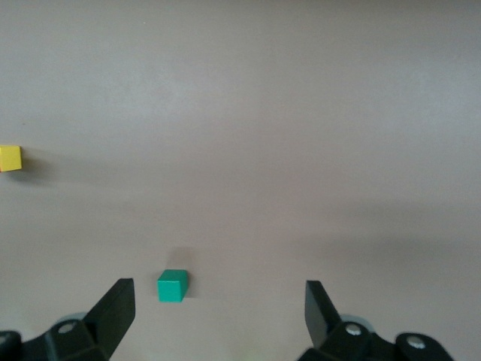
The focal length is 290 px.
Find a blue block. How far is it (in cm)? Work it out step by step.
Location: (173, 282)
Edge pixels: (172, 269), (172, 301)
Span in pixels = 301 − 269 = 32 px
Physical span ≈ 6.6 cm
Depth = focal length × physical span ÷ span in pixels = 290 × 6.6 ÷ 32 = 59.8 cm
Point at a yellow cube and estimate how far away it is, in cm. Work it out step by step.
Location: (10, 157)
Edge pixels: (10, 145), (10, 170)
Span in pixels = 170 − 145 = 25 px
Physical span ≈ 5.2 cm
Depth = focal length × physical span ÷ span in pixels = 290 × 5.2 ÷ 25 = 60.3 cm
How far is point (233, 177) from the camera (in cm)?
59.2
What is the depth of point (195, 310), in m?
0.652
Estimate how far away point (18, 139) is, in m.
0.614
